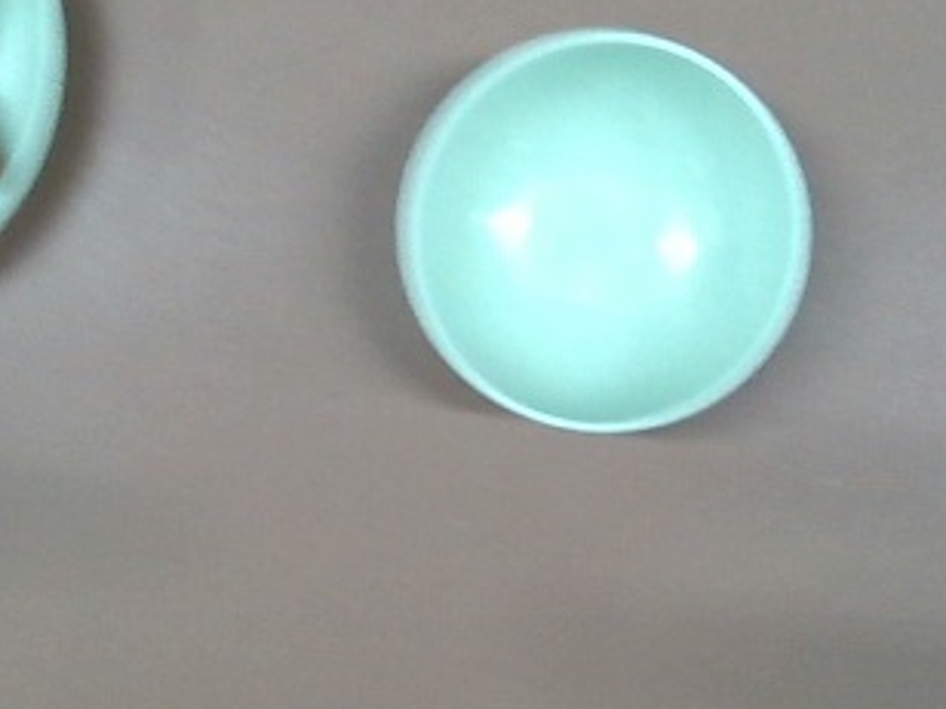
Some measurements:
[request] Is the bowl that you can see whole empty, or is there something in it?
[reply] It is empty.
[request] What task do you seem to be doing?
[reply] Perhaps handling bowls on a table, though no action is visible
[request] Quick check: width of the pale green bowl seen at (603, 228)? I need it in mm.
[reply] The breadth of the pale green bowl seen at (603, 228) is about 138 millimetres.
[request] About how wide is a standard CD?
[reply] About 12 centimetres
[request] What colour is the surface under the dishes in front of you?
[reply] The surface is a greyish brown.
